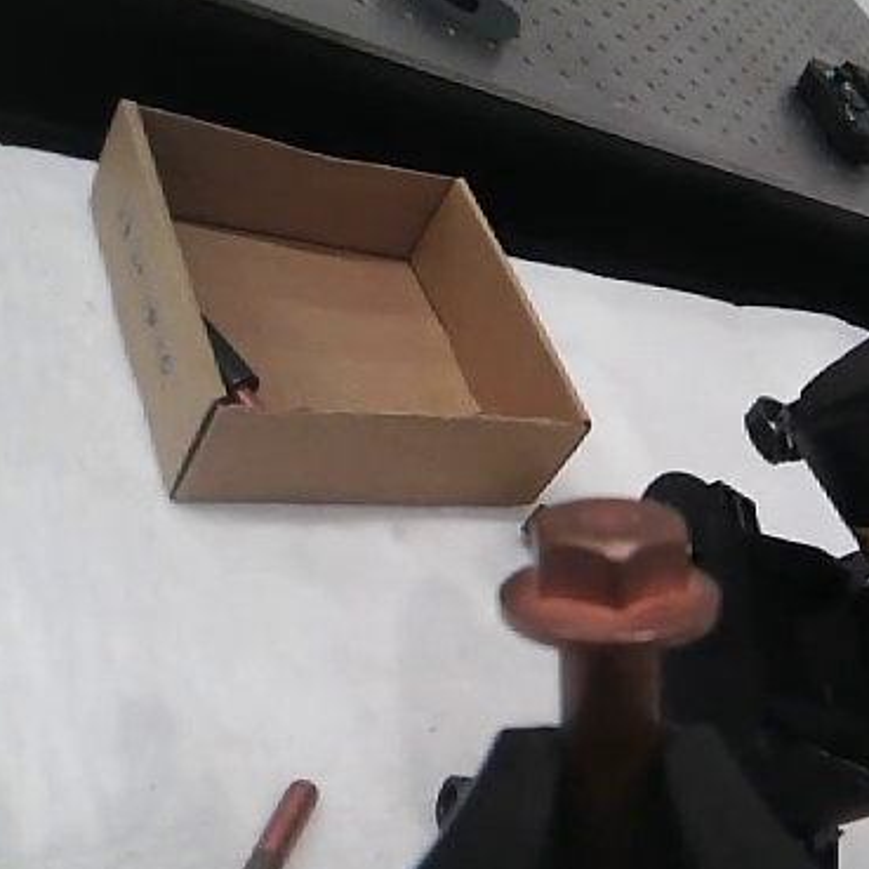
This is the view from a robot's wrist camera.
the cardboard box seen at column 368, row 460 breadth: 158 millimetres.
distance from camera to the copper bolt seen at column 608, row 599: 100 millimetres.
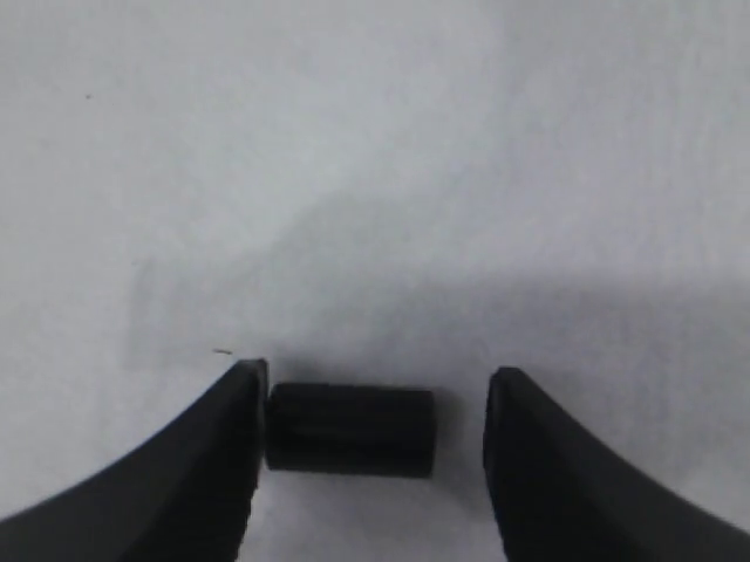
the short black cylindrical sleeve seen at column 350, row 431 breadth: 17 millimetres.
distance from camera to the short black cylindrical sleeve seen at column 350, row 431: 110 millimetres.
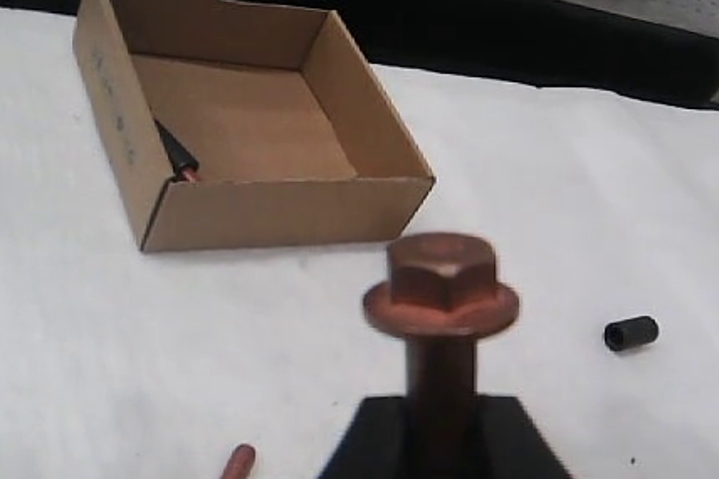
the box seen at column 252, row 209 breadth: 158 millimetres.
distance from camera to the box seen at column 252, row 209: 399 millimetres.
